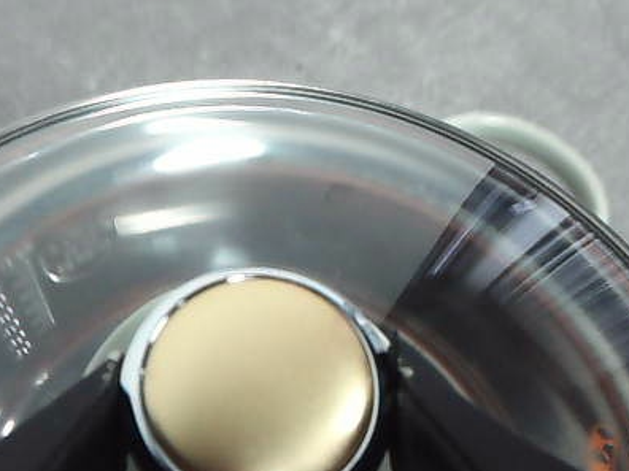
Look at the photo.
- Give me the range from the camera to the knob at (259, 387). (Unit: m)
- roughly 0.110 m
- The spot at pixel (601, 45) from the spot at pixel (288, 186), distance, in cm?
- roughly 34.5 cm
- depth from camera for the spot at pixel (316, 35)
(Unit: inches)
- roughly 17.6 in
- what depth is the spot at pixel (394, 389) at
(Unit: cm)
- roughly 11.7 cm
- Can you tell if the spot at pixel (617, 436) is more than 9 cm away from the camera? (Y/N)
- Y
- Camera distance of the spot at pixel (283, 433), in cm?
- roughly 10.6 cm
